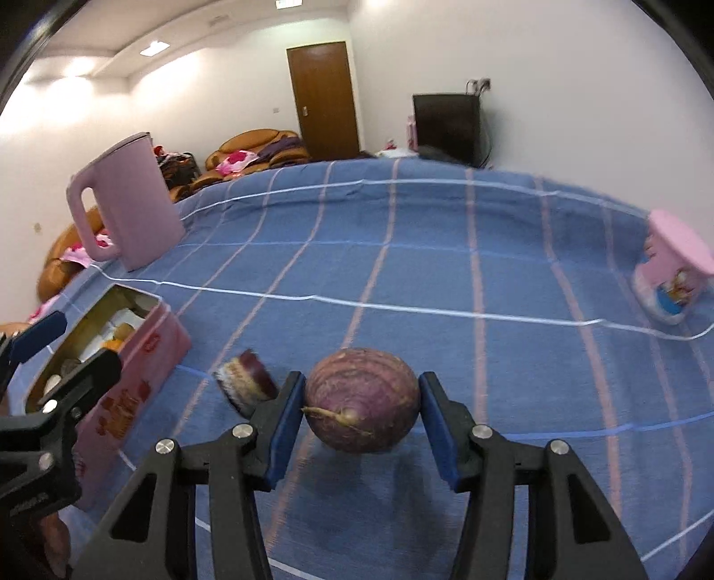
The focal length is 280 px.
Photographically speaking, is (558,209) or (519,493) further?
(558,209)

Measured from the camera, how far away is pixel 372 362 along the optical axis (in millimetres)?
105

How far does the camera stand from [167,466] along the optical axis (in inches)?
2.05

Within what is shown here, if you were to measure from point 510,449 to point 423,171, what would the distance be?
1.008ft

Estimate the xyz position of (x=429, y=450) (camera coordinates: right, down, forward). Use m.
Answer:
(0.036, 0.074, 0.124)

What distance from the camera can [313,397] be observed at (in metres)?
0.100

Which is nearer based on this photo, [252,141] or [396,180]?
[396,180]

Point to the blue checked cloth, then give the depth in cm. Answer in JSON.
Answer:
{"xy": [402, 250], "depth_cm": 26.5}

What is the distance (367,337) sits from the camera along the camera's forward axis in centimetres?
18.8

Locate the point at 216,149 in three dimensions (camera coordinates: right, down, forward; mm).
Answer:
(-2177, -2393, 3228)

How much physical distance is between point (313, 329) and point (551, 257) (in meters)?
0.248

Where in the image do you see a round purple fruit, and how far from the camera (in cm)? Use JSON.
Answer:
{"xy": [362, 402], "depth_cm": 9.3}

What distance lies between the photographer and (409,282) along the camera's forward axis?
228 millimetres

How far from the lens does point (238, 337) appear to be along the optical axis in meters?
0.201

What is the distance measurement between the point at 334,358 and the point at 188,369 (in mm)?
146

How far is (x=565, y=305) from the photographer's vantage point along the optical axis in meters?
0.182

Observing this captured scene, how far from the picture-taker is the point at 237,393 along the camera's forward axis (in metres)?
0.133

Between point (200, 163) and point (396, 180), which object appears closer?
point (396, 180)

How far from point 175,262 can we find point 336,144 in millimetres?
4259
